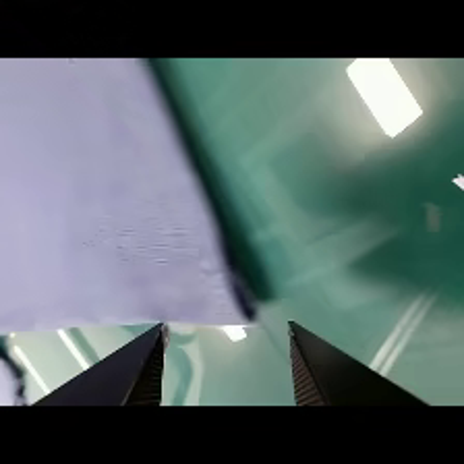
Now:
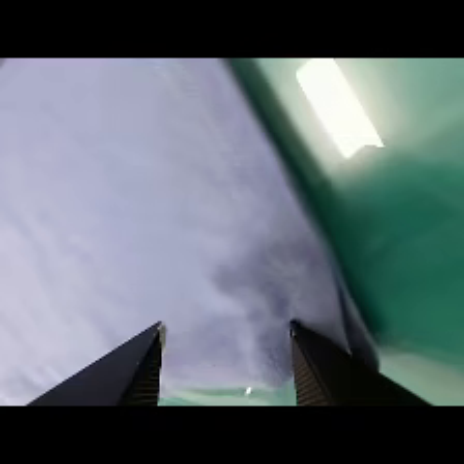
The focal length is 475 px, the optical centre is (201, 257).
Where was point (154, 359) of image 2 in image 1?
on the gripper
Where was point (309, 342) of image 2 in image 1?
on the gripper
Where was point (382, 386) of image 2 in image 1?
on the gripper
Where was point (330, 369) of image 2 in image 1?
on the gripper
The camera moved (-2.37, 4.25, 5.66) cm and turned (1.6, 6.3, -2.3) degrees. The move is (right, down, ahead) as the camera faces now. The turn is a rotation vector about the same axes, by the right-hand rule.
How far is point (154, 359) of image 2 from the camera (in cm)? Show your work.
In image 1: it moves with the camera, so can't triangulate
Depth: about 18.0 cm
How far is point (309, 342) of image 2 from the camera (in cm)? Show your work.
In image 1: it moves with the camera, so can't triangulate
Depth: about 17.1 cm
